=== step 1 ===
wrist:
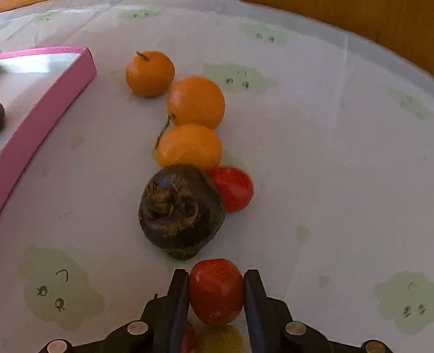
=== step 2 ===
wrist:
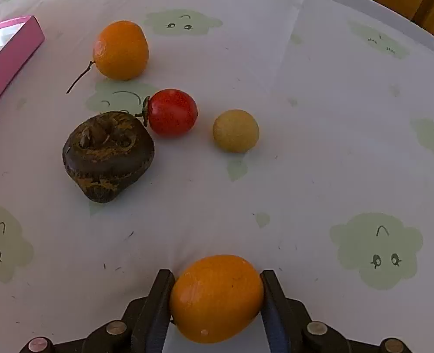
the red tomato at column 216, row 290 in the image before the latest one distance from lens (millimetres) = 99
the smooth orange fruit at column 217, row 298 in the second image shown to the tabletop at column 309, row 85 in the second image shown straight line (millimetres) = 154
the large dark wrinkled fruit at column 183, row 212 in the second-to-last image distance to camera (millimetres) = 129
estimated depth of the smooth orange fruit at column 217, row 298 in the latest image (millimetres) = 91
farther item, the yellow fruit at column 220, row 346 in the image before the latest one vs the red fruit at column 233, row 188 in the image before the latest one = red fruit
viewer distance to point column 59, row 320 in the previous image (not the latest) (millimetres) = 120
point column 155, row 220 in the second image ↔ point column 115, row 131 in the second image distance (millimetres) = 51
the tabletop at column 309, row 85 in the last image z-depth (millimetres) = 176
